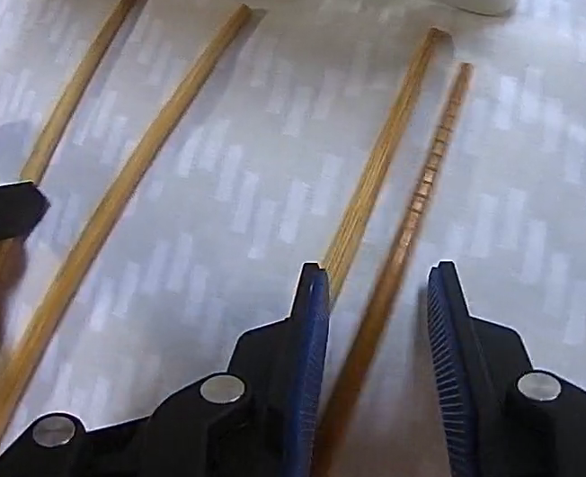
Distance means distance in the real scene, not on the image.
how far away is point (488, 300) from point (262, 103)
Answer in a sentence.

Point (262, 103) and point (488, 300) are 82 millimetres apart.

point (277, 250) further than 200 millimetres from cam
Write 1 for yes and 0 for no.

0

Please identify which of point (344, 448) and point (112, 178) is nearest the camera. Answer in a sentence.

Comparing how far point (344, 448) and point (112, 178) are from the camera, the nearer is point (344, 448).

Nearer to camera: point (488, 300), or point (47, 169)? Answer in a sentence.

Checking point (488, 300) against point (47, 169), the one with less depth is point (488, 300).

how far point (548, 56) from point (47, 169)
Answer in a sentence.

Between point (548, 56) and point (47, 169), the distance is 159 millimetres.

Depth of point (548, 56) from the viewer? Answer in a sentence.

The range from the camera to point (548, 56) is 137 millimetres.

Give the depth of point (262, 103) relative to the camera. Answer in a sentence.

Seen from the camera, point (262, 103) lies at a depth of 155 millimetres.

